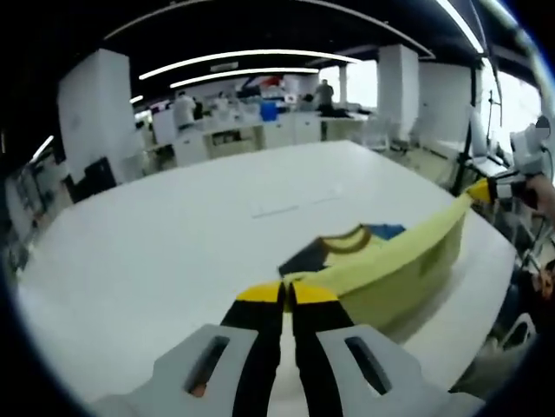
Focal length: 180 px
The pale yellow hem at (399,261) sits 13.1 centimetres from the camera.
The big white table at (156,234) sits 43.4 centimetres from the camera.
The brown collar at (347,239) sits 39.1 centimetres from the camera.
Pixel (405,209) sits 46.7 centimetres from the camera.
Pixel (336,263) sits 33.5 centimetres from the camera.
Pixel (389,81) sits 309.3 centimetres from the camera.
